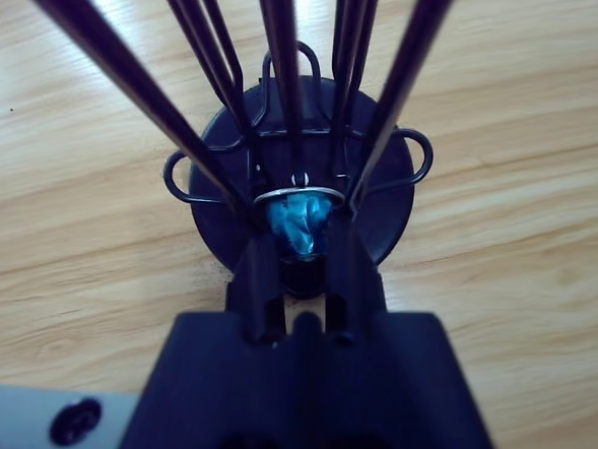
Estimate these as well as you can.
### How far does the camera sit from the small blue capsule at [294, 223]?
11.2 cm or so.

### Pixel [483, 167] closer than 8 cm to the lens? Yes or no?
no

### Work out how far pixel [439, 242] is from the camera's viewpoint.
That's 14.8 cm.

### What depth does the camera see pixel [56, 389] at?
14.5 cm.

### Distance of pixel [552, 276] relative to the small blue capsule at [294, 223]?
About 13.2 cm, straight-line.

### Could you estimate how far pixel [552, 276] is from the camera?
I'd estimate 14.2 cm.

